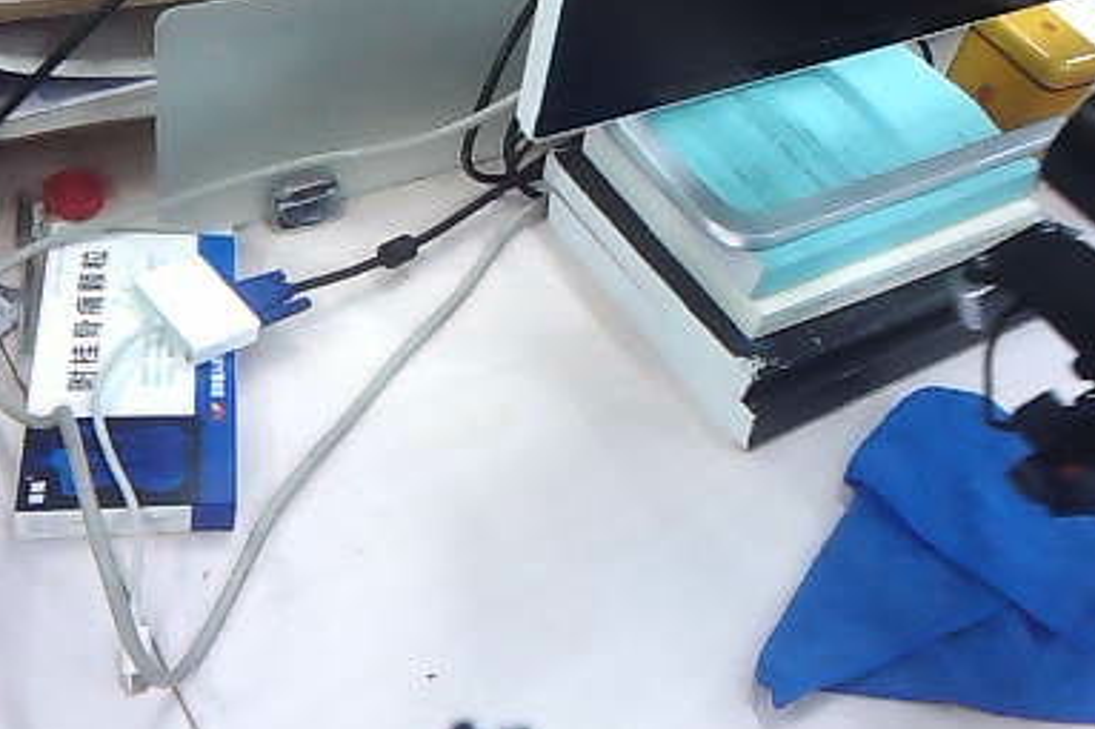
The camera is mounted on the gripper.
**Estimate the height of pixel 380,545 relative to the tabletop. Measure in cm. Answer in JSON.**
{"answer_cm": 0.0}

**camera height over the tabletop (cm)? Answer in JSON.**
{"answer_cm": 55.9}

